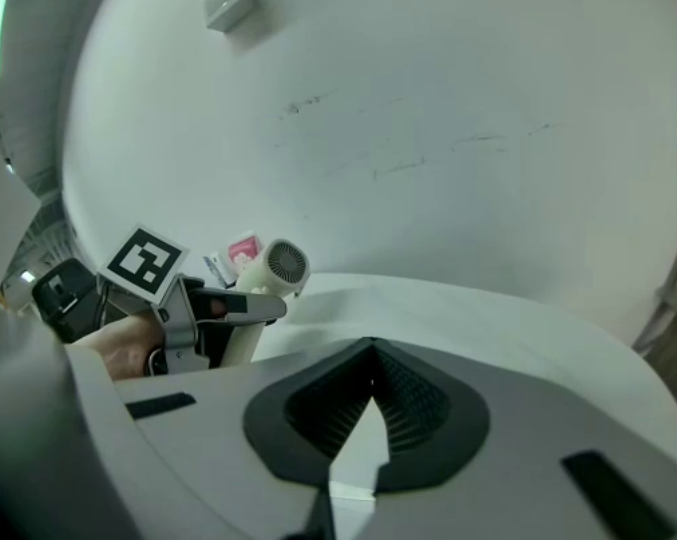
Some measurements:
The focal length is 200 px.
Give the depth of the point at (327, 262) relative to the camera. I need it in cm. 43.5 cm
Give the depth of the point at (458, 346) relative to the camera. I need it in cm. 19.2 cm
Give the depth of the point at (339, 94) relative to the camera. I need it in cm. 24.3 cm
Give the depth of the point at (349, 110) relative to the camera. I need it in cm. 25.3 cm
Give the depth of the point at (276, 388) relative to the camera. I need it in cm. 7.2 cm
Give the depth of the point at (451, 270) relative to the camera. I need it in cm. 35.1 cm
